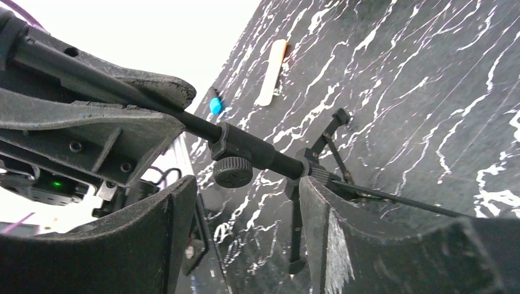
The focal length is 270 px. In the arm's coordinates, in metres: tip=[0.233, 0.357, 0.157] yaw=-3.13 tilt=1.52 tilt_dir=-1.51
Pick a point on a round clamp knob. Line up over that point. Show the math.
Round clamp knob: at (233, 168)
Going straight down, the gripper lands at: (246, 181)
Gap right in the image ≈ 0.004 m
Gap up in the image ≈ 0.002 m
Image right, in the arm's axes = (cos(yaw), sin(yaw)) = (cos(-3.13), sin(-3.13)) = (-1.000, -0.012)
Image up, in the arm's axes = (-sin(yaw), cos(yaw)) = (0.012, -1.000)
Move = gap right × image right + gap up × image up = 0.004 × (-1.000, -0.012) + 0.002 × (0.012, -1.000) = (-0.004, -0.002) m
New position = tip + move = (0.233, 0.357) + (-0.004, -0.002) = (0.229, 0.355) m
Distance to move = √((-0.004)² + (-0.002)²) = 0.004 m
Lined up before the move (within 0.02 m)? 0.004 < 0.02, so yes
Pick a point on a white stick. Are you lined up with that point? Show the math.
White stick: at (278, 46)
Going straight down, the gripper lands at: (246, 181)
Gap right in the image ≈ -0.065 m (as if seen from straight overhead; perspective puts the point's pixel right of the landing spot)
Gap up in the image ≈ 0.325 m
Image right, in the arm's axes = (cos(yaw), sin(yaw)) = (cos(-3.13), sin(-3.13)) = (-1.000, -0.012)
Image up, in the arm's axes = (-sin(yaw), cos(yaw)) = (0.012, -1.000)
Move = gap right × image right + gap up × image up = -0.065 × (-1.000, -0.012) + 0.325 × (0.012, -1.000) = (0.069, -0.324) m
New position = tip + move = (0.233, 0.357) + (0.069, -0.324) = (0.302, 0.033) m
Distance to move = √(0.069² + (-0.324)²) = 0.331 m
Lined up (within 0.02 m)? 0.331 ≥ 0.02, so no
